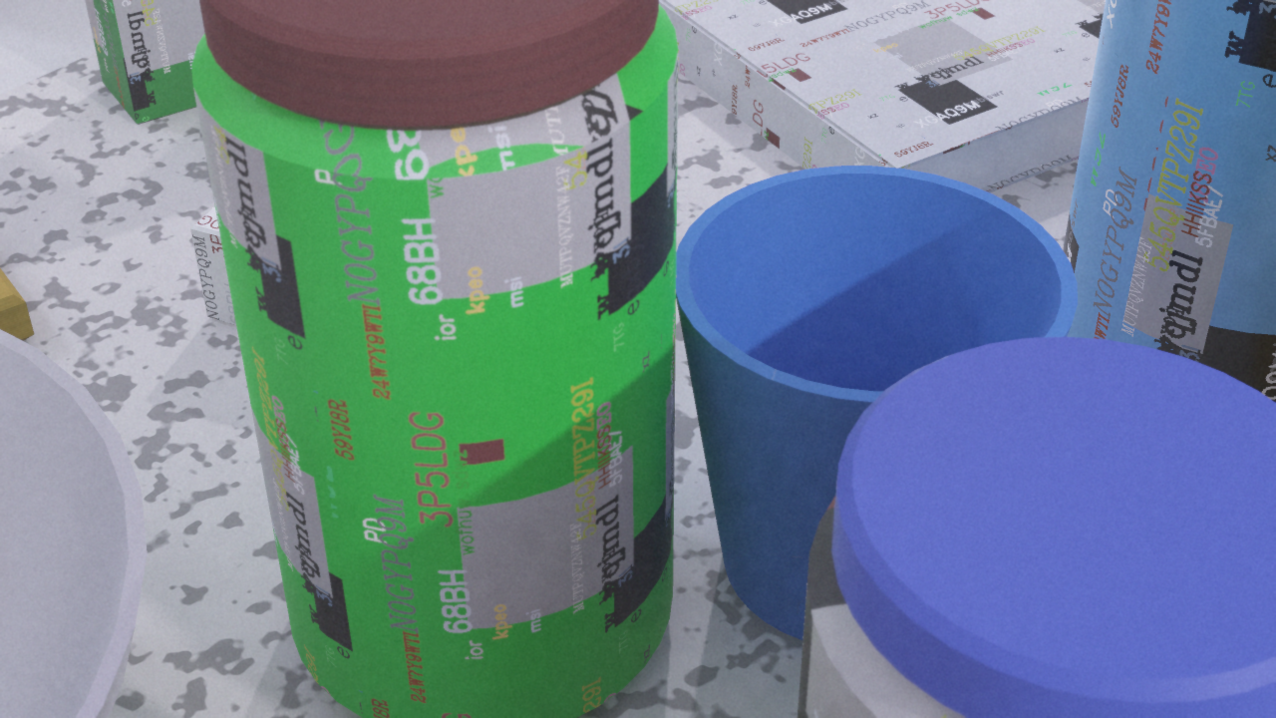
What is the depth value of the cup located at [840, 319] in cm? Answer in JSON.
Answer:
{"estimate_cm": 38.8}
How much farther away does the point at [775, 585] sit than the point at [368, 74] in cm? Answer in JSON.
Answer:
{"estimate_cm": 10.5}
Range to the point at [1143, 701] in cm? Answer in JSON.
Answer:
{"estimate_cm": 22.3}
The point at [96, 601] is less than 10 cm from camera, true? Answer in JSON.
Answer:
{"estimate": false}
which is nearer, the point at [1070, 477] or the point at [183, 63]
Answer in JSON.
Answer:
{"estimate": "point at [1070, 477]"}
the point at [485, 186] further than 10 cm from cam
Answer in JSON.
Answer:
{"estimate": true}
